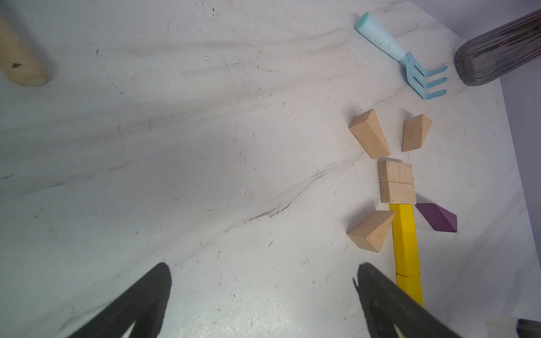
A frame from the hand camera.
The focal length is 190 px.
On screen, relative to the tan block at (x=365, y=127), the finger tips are lower.
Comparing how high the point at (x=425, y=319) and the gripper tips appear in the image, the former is lower.
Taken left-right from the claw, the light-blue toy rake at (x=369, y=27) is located 17 centimetres to the right.
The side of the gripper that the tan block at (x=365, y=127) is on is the right.
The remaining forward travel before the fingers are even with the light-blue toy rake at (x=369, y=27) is 31 centimetres.
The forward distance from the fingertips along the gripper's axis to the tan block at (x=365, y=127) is 19 centimetres.
